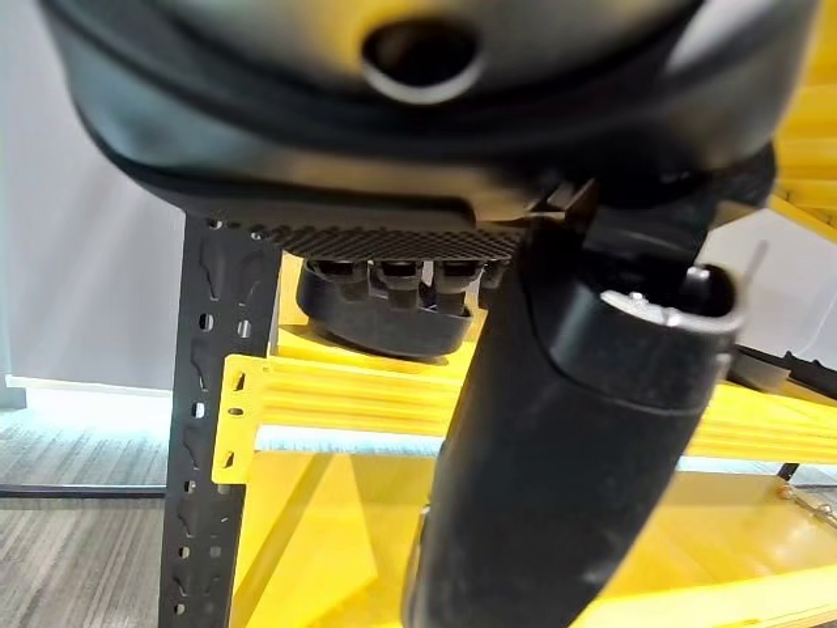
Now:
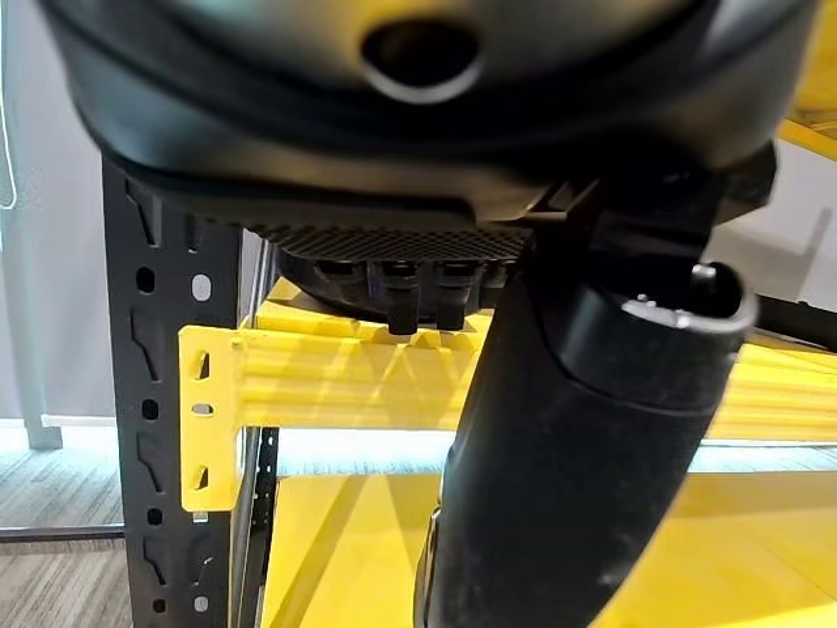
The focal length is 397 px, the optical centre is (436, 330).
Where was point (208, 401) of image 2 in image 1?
[240, 406]
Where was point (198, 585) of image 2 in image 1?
[214, 537]
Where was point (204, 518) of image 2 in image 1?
[226, 488]
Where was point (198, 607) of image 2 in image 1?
[212, 554]
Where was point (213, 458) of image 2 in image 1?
[239, 446]
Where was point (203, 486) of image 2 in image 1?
[228, 465]
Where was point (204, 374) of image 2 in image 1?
[240, 387]
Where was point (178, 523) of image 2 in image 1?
[206, 491]
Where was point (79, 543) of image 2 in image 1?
[48, 501]
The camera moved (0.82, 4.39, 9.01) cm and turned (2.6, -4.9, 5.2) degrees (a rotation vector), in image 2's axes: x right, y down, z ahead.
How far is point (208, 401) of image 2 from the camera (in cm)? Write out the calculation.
In image 1: (240, 406)
Lens distortion: small
With the camera's turn undone = (240, 406) rotated by (-2.6, 4.9, -5.2) degrees = (287, 437)
Disparity in x = 287 - 208 = 79 px
Pixels from centre = 287 - 436 = -149 px
Depth = (focal length * move right - pixels from centre * move ahead) / disparity = (397 * 0.82 - (-149) * 9.01) / 79 = (325.54 - (-1342.49)) / 79 = 1668.03 / 79 = 21.1 cm
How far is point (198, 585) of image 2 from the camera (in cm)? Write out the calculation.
In image 1: (214, 537)
Lens distortion: small
With the camera's turn undone = (214, 537) rotated by (-2.6, 4.9, -5.2) degrees = (271, 569)
Disparity in x = 271 - 198 = 73 px
Pixels from centre = 271 - 436 = -165 px
Depth = (focal length * move right - pixels from centre * move ahead) / disparity = (397 * 0.82 - (-165) * 9.01) / 73 = (325.54 - (-1486.65)) / 73 = 1812.19 / 73 = 24.8 cm
